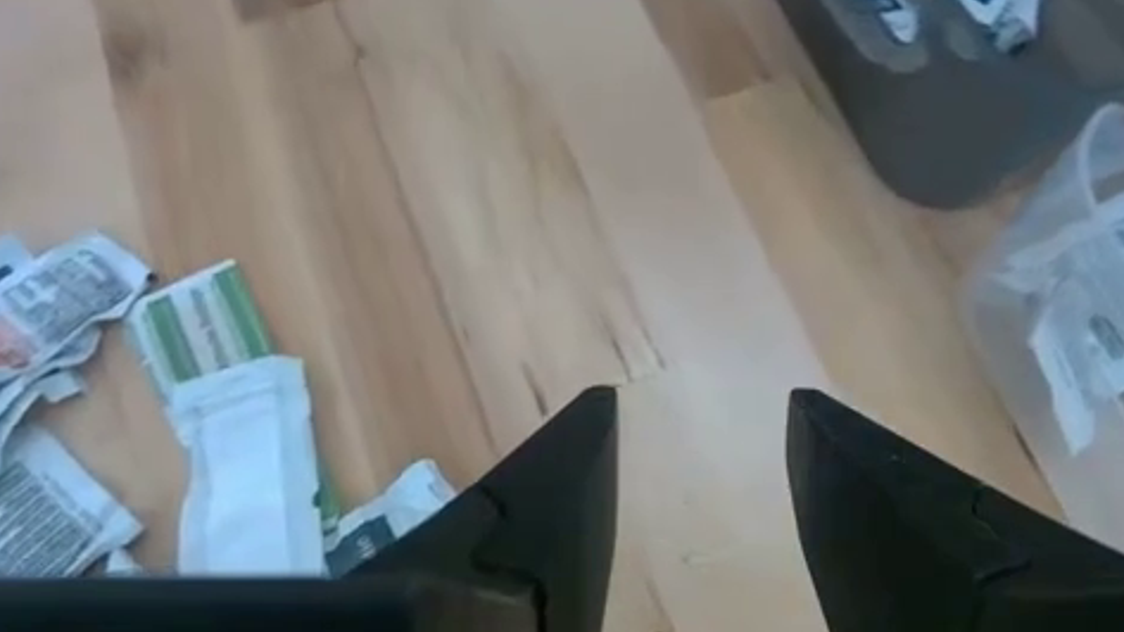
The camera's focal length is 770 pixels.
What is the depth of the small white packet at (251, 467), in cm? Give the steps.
Actual size ≈ 3.2 cm
Edge pixels: (192, 471), (318, 464)
Apparent size = √((318 - 192)² + (471 - 464)²) = 126 px
Depth = focal length · actual size / apparent size = 770 · 3.2 / 126 = 19.6 cm
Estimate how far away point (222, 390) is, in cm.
21.4
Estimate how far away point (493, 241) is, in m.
0.238
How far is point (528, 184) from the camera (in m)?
0.245
